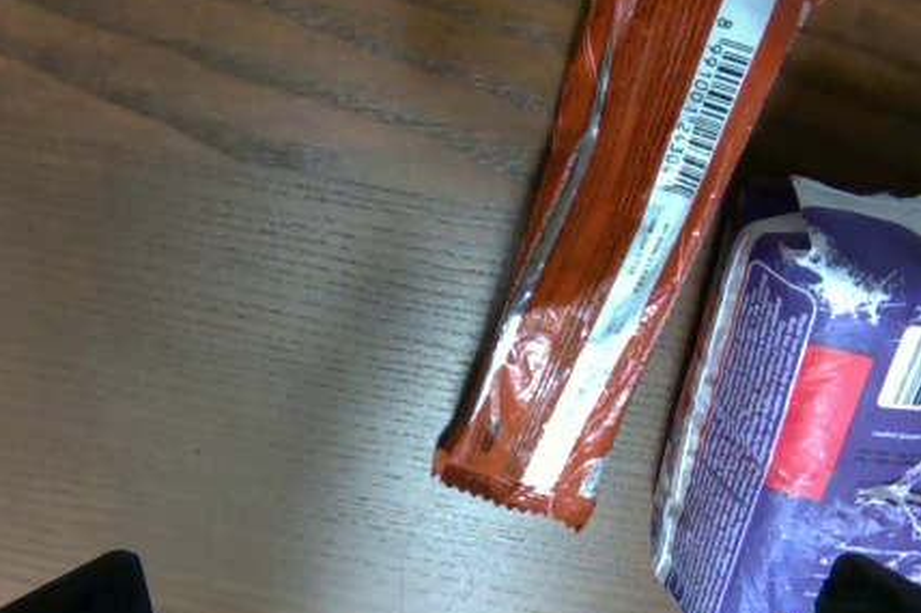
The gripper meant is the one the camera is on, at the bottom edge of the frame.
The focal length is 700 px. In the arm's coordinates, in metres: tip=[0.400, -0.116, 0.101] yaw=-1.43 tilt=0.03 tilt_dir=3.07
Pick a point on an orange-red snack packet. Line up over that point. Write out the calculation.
Orange-red snack packet: pixel (693, 22)
Spot straight below the gripper: (482, 274)
Gap right in the picture ≈ 0.041 m
Gap up in the picture ≈ 0.067 m
Picture right, in the arm's axes = (cos(yaw), sin(yaw)) = (cos(-1.43), sin(-1.43)) = (0.140, -0.990)
Picture up, in the arm's axes = (-sin(yaw), cos(yaw)) = (0.990, 0.140)
Move = gap right × picture right + gap up × picture up = 0.041 × (0.140, -0.990) + 0.067 × (0.990, 0.140) = (0.072, -0.031) m
Goal = tip + move = (0.400, -0.116) + (0.072, -0.031) = (0.472, -0.147) m
Distance to move = √(0.072² + (-0.031)²) = 0.078 m
Lined up already (within 0.02 m)? 0.078 ≥ 0.02, so no
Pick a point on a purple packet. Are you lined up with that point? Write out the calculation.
Purple packet: pixel (917, 429)
Spot straight below the gripper: (482, 274)
Gap right in the picture ≈ 0.093 m
Gap up in the picture ≈ -0.009 m
Picture right, in the arm's axes = (cos(yaw), sin(yaw)) = (cos(-1.43), sin(-1.43)) = (0.140, -0.990)
Picture up, in the arm's axes = (-sin(yaw), cos(yaw)) = (0.990, 0.140)
Move = gap right × picture right + gap up × picture up = 0.093 × (0.140, -0.990) + (-0.009) × (0.990, 0.140) = (0.004, -0.093) m
Goal = tip + move = (0.400, -0.116) + (0.004, -0.093) = (0.404, -0.209) m
Distance to move = √(0.004² + (-0.093)²) = 0.093 m
Lined up (within 0.02 m)? 0.093 ≥ 0.02, so no
